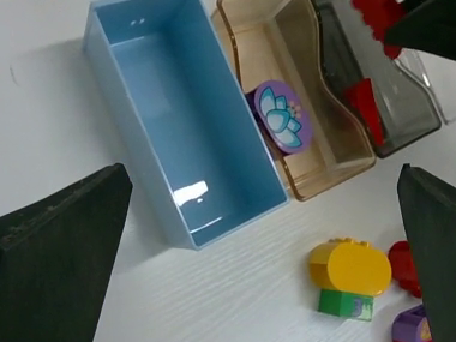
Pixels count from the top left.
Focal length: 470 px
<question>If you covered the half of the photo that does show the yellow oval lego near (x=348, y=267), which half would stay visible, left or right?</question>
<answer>left</answer>
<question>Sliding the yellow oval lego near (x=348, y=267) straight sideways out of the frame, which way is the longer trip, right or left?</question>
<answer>left</answer>
